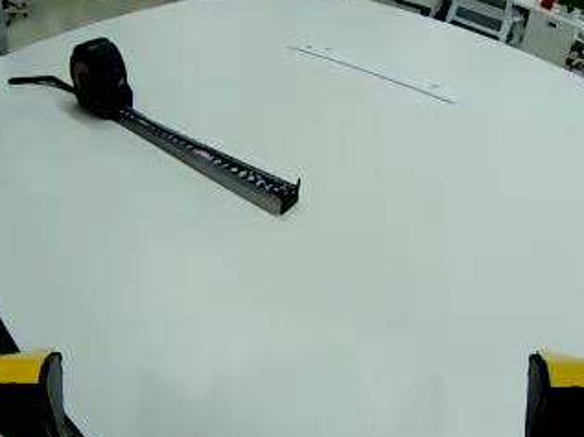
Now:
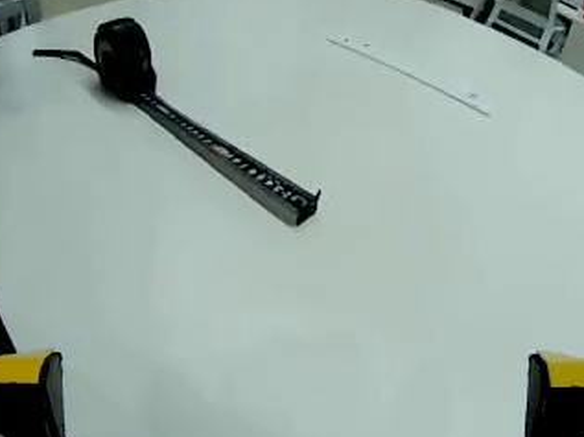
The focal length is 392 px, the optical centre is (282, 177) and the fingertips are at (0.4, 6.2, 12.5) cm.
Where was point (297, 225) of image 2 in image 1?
[280, 214]
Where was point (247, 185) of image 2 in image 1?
[229, 182]
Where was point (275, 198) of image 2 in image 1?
[258, 191]
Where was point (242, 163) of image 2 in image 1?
[223, 163]
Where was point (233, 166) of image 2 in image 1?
[214, 167]
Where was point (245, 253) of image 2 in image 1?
[234, 243]
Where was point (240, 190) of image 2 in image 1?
[222, 187]
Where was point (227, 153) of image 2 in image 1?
[208, 156]
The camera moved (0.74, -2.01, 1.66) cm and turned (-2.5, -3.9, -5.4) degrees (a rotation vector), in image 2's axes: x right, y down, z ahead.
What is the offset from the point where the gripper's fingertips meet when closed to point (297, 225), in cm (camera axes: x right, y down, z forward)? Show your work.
Match in image 1: (280, 214)
Lens distortion: small
Without the rotation = (280, 214) rotated by (2.5, 3.9, 5.4) degrees = (304, 198)
Shift in y = 198 - 225 = -27 px
Pixels from centre = 198 - 177 = 21 px
Depth = (focal length * move down - pixels from centre * move ahead) / shift = (392 * (-2.01) - 21 * 1.66) / (-27) = (-787.92 - 34.86) / (-27) = -822.78 / (-27) = 30.5 cm
Right of the camera = (x - centre x) * depth / focal length = (297 - 282) * 30.5 / 392 = 1.2 cm
Down from the camera = (y - centre y) * depth / focal length = (225 - 177) * 30.5 / 392 = 3.7 cm
Offset = (right, down, depth) - fingertips = (1.2, 3.7, 30.5) - (0.4, 6.2, 12.5) = (0.8, -2.5, 18.0) cm
If I closed now, would that point be between the fingertips? no
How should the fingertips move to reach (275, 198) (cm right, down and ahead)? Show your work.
Match in image 1: (258, 191)
Lens distortion: small
Without the rotation = (258, 191) rotated by (2.5, 3.9, 5.4) degrees = (284, 173)
Shift in y = 173 - 198 = -25 px
Pixels from centre = 173 - 177 = -4 px
Depth = (focal length * move down - pixels from centre * move ahead) / shift = (392 * (-2.01) - (-4) * 1.66) / (-25) = (-787.92 - (-6.64)) / (-25) = -781.28 / (-25) = 31.3 cm
Right of the camera = (x - centre x) * depth / focal length = (275 - 282) * 31.3 / 392 = -0.6 cm
Down from the camera = (y - centre y) * depth / focal length = (198 - 177) * 31.3 / 392 = 1.7 cm
Offset = (right, down, depth) - fingertips = (-0.6, 1.7, 31.3) - (0.4, 6.2, 12.5) = (-1.0, -4.5, 18.8) cm
If I closed now, would that point be between the fingertips? no
